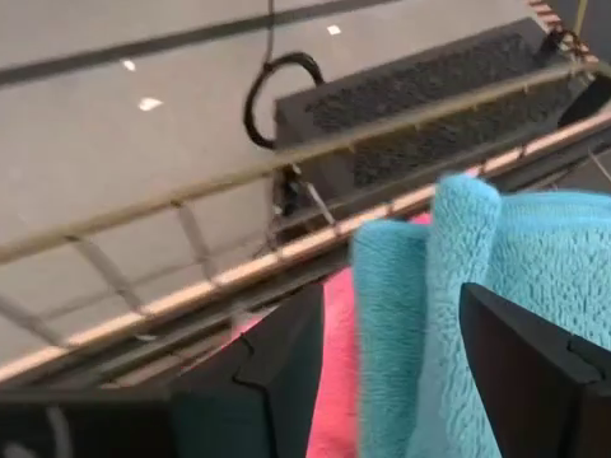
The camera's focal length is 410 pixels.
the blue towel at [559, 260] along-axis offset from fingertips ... 58 mm
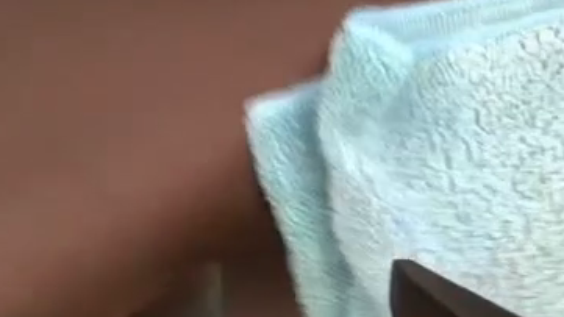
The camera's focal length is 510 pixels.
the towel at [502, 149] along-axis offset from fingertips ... 79 mm
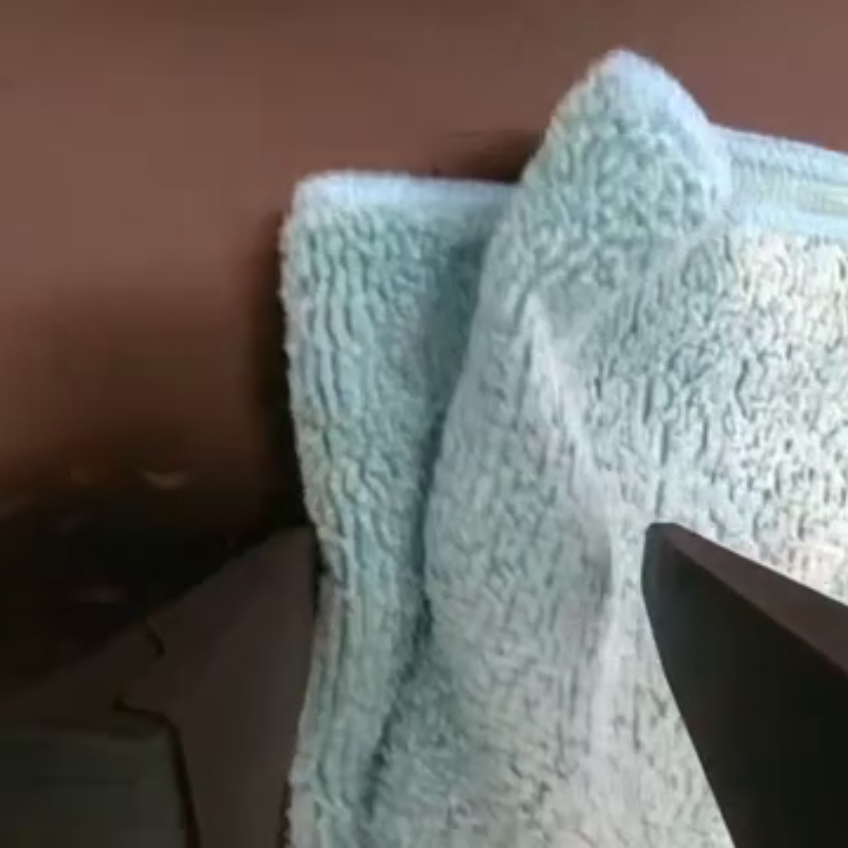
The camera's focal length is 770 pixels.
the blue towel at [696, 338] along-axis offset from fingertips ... 25 mm
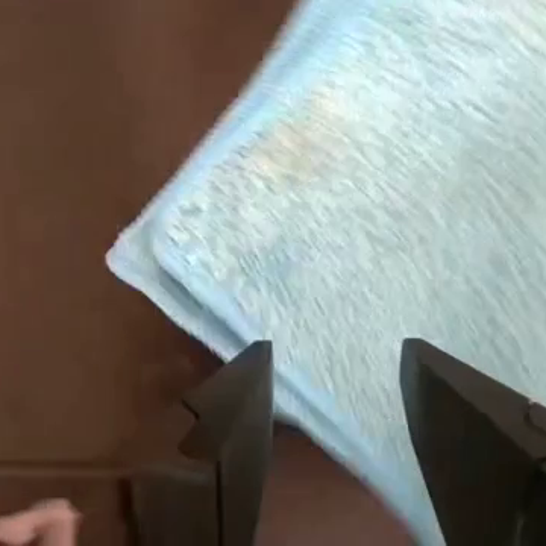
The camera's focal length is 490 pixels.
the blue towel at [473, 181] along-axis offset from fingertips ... 52 mm
